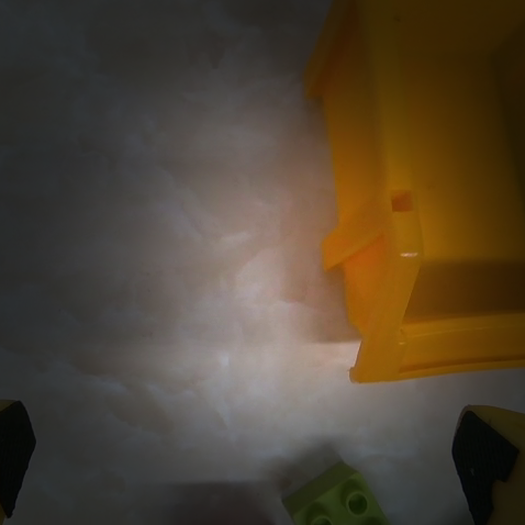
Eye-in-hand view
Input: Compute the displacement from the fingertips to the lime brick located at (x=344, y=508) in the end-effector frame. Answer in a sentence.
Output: Move the gripper 3.9cm to the right, 8.2cm down and 3.7cm forward.
